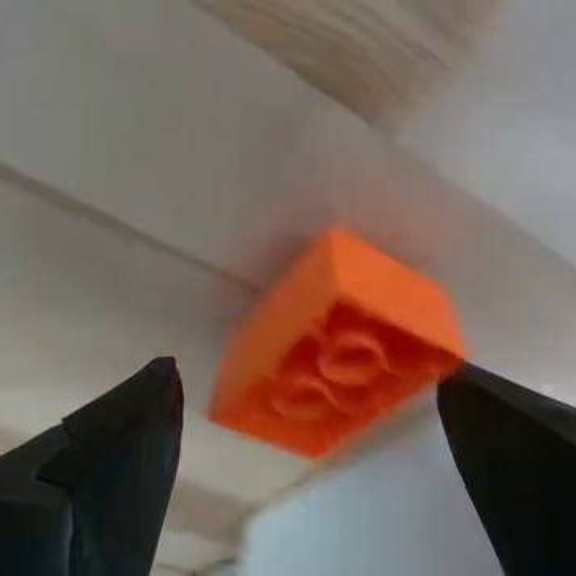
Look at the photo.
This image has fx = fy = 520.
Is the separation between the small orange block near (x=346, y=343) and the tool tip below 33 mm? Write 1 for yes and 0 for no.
1

